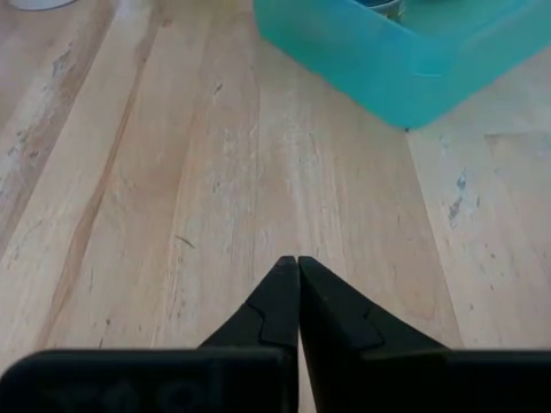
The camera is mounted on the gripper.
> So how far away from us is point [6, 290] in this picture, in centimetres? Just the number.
18.7
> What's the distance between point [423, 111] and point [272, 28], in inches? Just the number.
5.5
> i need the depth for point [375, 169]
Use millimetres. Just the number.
224
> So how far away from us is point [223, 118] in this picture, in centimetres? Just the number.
25.5
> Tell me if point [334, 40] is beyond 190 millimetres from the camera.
Yes.
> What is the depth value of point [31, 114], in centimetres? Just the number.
26.7
